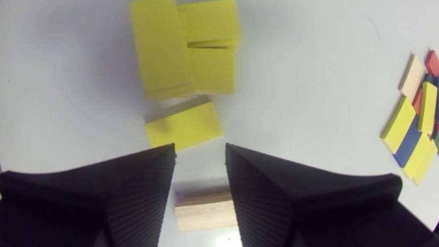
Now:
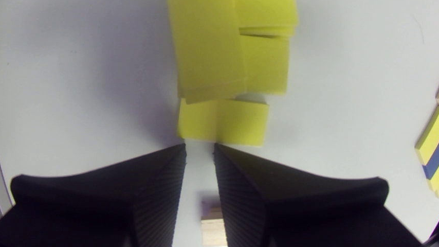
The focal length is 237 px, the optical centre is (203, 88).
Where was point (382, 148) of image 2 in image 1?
[343, 139]
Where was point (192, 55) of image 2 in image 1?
[150, 64]
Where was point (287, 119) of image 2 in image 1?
[243, 117]
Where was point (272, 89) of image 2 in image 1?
[221, 89]
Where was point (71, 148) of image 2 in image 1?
[65, 151]
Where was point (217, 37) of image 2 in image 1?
[168, 50]
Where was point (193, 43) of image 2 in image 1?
[150, 56]
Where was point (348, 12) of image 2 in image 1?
[297, 20]
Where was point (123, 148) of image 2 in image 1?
[107, 148]
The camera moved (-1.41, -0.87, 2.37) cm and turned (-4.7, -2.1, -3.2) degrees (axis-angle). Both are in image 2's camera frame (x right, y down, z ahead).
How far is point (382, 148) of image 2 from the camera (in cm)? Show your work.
Same point in image 1: (343, 139)
Lens distortion: too large to triangulate
Depth ~ 11.3 cm
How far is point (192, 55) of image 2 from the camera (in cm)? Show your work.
Same point in image 1: (150, 64)
Lens distortion: small
With the camera's turn undone = (150, 64) rotated by (4.7, 2.1, 3.2) degrees = (160, 42)
Parallax in x = 160 - 192 = -32 px
Pixels from centre = 160 - 203 = -43 px
Depth = (focal length * move right - pixels from centre * move ahead) / parallax = (237 * (-1.41) - (-43) * 2.37) / (-32) = (-334.17 - (-101.91)) / (-32) = -232.26 / (-32) = 7.3 cm
